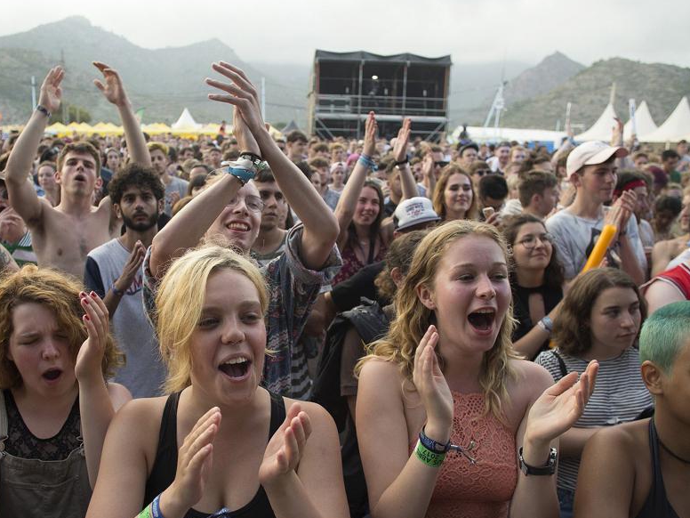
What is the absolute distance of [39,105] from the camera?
169 inches

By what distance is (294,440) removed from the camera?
5.16 feet

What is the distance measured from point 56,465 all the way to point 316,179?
590 centimetres

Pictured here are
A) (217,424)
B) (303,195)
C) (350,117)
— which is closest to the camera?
(217,424)

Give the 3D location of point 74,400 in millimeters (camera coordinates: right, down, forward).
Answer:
(-1109, 577, 2390)

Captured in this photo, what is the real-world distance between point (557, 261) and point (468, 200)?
131 centimetres

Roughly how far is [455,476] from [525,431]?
1.00 ft

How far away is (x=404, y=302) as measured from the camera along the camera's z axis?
8.59 ft

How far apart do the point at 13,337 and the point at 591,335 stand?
8.68ft

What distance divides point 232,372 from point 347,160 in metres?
9.46

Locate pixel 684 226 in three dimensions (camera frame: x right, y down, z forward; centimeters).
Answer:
(287, -27, 535)

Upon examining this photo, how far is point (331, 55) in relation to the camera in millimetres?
32397

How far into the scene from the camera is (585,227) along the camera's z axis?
4.96 metres

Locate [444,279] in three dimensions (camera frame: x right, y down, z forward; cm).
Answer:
(39, 8, 242)

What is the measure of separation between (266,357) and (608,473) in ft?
5.60

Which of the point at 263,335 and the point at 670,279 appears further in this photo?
the point at 670,279

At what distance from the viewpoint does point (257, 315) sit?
1.99 metres

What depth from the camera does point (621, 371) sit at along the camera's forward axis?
9.96 feet

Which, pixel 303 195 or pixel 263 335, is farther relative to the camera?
pixel 303 195

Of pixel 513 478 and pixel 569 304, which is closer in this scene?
pixel 513 478

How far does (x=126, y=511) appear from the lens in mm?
1730

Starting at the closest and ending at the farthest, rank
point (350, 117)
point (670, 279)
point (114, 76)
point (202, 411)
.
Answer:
point (202, 411), point (670, 279), point (114, 76), point (350, 117)

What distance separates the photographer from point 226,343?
6.14ft
